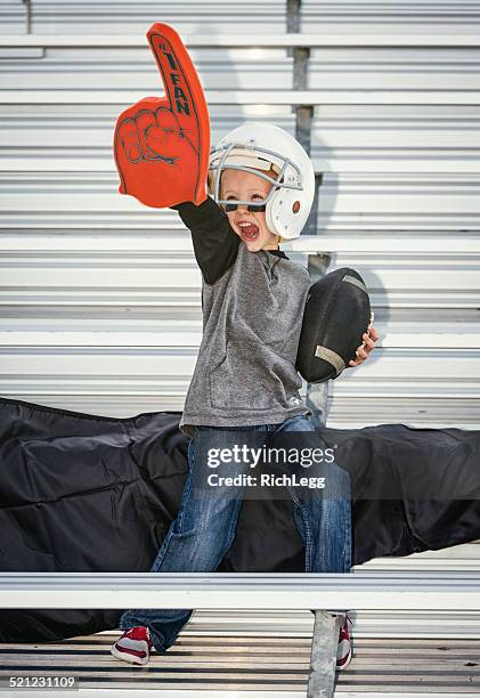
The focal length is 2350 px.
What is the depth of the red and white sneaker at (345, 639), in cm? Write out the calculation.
Edges: (347, 614), (342, 669)
Physical span across the line of sight: about 11.7 cm
Apparent span = sqrt((347 - 342)^2 + (669 - 614)^2) = 55 px
Distance = focal length * physical span / apparent span = 2350 * 11.7 / 55 = 499.9 cm
